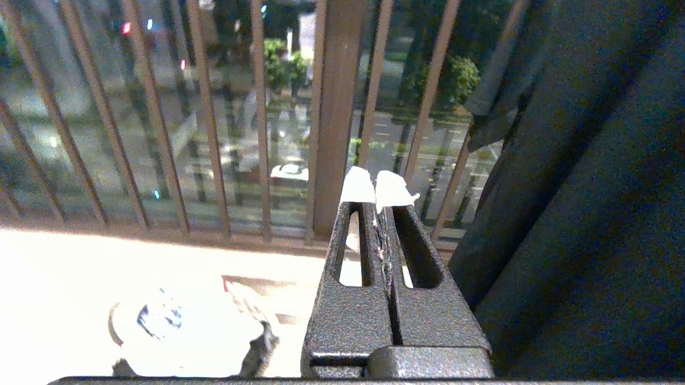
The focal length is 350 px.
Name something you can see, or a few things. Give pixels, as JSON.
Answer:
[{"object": "garment", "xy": [182, 326]}]

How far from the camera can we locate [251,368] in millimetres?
748

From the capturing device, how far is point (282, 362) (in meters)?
0.753
